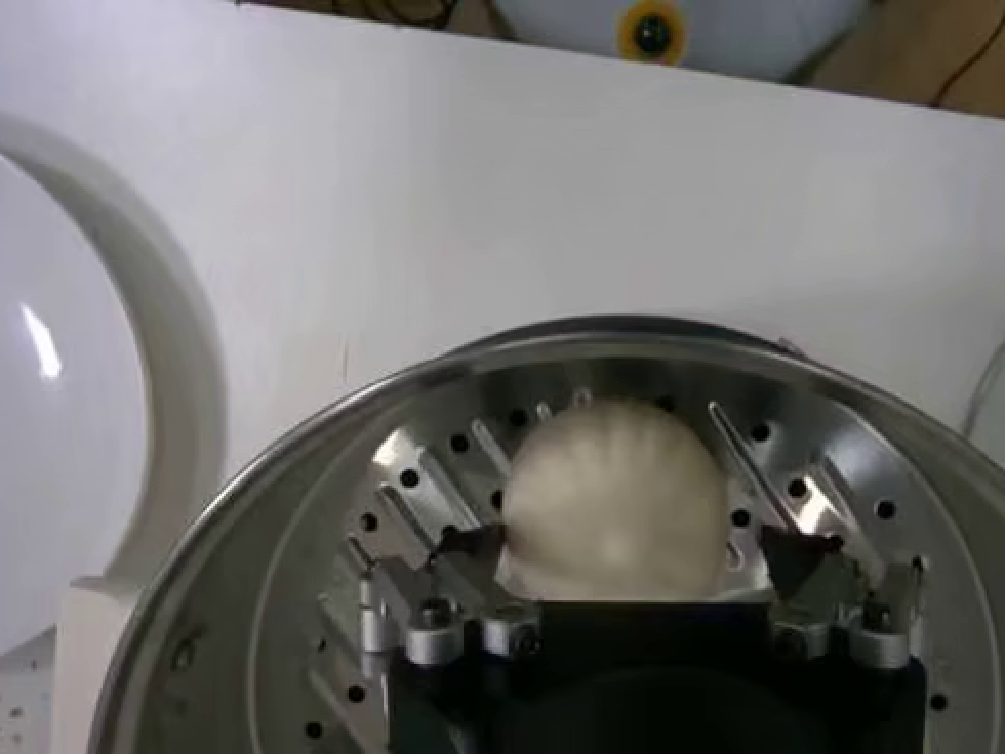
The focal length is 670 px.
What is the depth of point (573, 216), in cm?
37.5
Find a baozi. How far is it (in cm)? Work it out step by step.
Location: (616, 492)
Edge pixels: (503, 499), (729, 499)
Size in pixels = 729 - 503 = 226 px
True size: about 7.3 cm
Depth = focal length * true size / size in pixels = 670 * 7.3 / 226 = 21.6 cm
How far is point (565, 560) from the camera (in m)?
0.201
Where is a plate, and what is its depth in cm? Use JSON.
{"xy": [21, 410], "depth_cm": 38.8}
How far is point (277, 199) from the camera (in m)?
0.375
